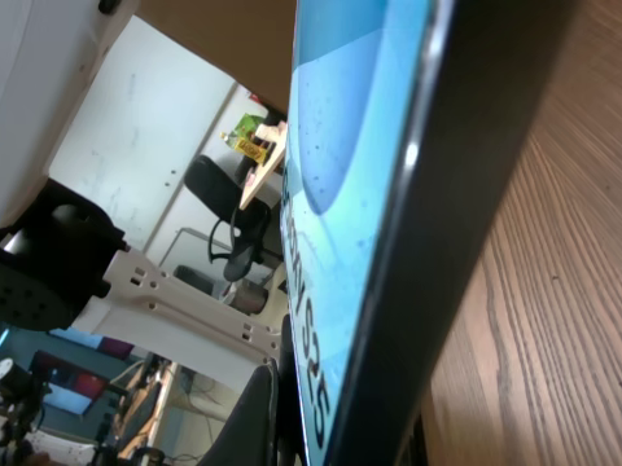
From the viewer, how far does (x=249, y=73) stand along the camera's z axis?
0.71m

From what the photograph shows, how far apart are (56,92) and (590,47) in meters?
0.54

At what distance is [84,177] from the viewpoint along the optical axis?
2805 mm

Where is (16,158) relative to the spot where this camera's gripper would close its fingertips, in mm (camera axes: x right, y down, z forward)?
(-164, -77, 137)

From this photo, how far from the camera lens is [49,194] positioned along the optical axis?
300 millimetres

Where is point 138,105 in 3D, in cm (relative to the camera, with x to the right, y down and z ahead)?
(-104.6, -77.1, 248.3)

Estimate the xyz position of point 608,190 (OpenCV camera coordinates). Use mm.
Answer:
(266, -38, 385)

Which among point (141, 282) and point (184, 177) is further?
point (184, 177)

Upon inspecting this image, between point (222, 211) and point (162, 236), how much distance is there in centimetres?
83.7

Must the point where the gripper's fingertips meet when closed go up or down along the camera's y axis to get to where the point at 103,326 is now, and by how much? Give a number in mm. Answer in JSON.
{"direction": "down", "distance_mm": 37}

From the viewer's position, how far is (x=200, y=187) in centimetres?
262.7

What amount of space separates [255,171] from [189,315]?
2026 millimetres

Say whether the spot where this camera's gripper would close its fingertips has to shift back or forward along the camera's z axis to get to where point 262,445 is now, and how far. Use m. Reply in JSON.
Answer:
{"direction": "back", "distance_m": 0.034}

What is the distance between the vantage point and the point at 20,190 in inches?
9.83

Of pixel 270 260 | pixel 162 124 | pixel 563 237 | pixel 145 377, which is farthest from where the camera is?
pixel 270 260

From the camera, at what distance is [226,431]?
6.3 cm

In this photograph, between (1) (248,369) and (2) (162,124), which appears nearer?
(1) (248,369)

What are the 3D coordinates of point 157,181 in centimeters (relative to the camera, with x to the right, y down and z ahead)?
(-105.9, -35.2, 284.5)

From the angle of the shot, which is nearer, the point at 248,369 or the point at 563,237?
the point at 248,369

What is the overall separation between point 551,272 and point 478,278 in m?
0.08

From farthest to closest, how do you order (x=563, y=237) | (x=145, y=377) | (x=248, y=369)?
1. (x=145, y=377)
2. (x=563, y=237)
3. (x=248, y=369)

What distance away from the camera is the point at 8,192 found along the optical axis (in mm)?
244

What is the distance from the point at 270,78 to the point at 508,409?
0.59m

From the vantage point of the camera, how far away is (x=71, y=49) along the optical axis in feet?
0.67

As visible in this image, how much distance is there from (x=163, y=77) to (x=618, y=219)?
8.084 ft

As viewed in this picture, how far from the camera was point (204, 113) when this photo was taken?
2.52m

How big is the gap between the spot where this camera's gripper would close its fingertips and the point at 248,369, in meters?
0.28
